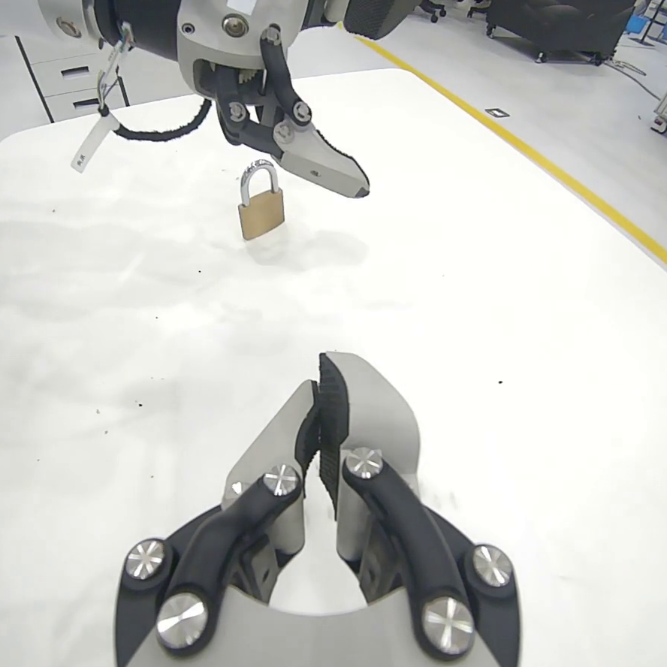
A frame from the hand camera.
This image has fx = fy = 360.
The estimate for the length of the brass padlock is 63 millimeters.
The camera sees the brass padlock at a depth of 327 millimeters.
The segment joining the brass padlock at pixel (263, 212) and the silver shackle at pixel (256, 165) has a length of 43 millimeters.
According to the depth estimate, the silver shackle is 292 millimeters from the camera.
